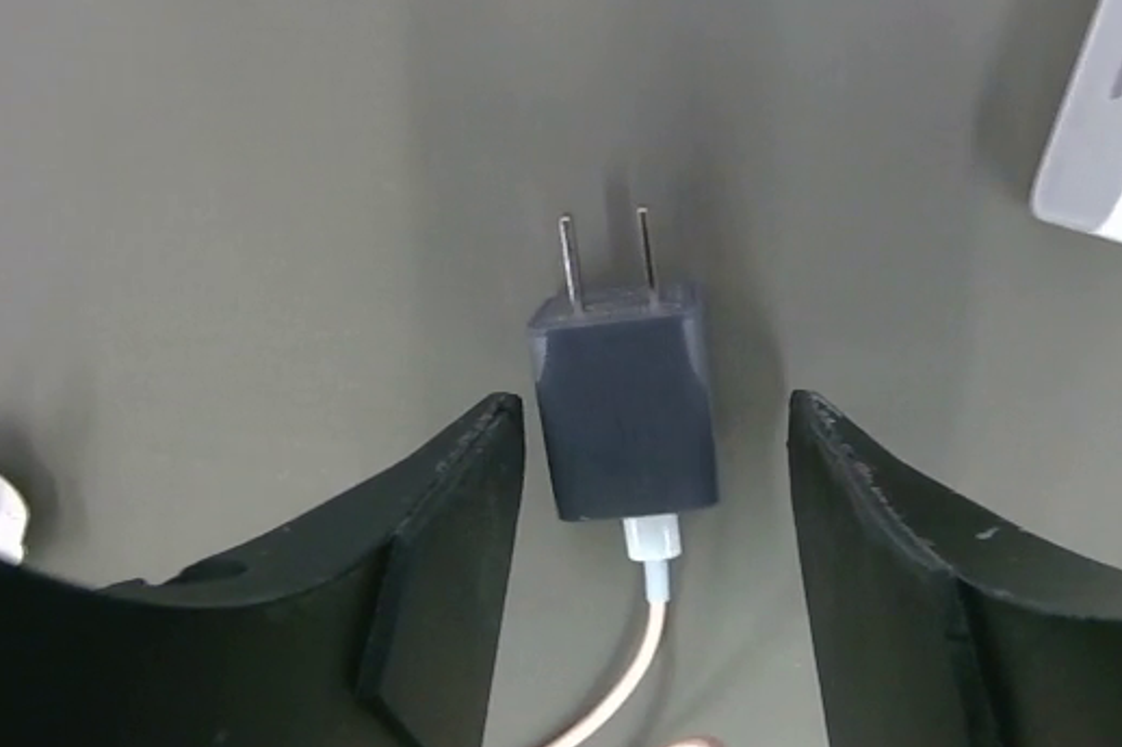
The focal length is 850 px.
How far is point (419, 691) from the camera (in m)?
0.09
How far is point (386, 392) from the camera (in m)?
0.16
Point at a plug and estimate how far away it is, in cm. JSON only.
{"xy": [620, 356], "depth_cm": 13.1}
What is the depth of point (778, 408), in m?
0.16
